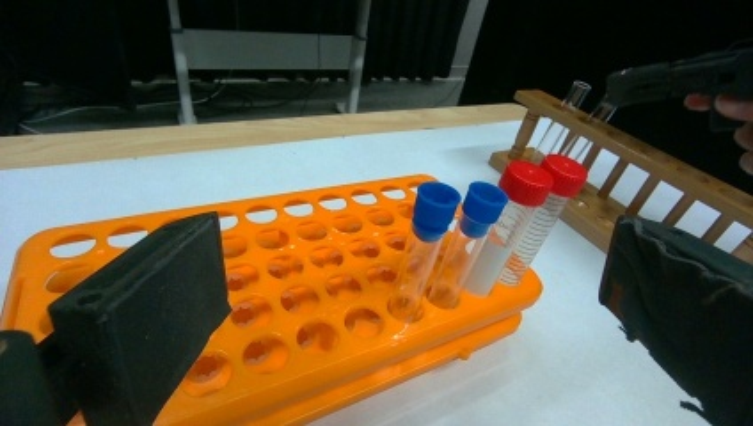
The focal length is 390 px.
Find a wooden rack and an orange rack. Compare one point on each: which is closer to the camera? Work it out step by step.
Wooden rack: pixel (592, 212), depth ≈ 35.7 cm
Orange rack: pixel (309, 348), depth ≈ 16.8 cm
Compare the depths: 16.8 < 35.7
Closer to the camera: orange rack
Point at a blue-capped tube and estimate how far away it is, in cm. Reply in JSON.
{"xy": [437, 199], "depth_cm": 14.8}
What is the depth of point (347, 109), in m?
1.921
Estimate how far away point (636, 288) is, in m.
0.077
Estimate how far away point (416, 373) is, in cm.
19.8
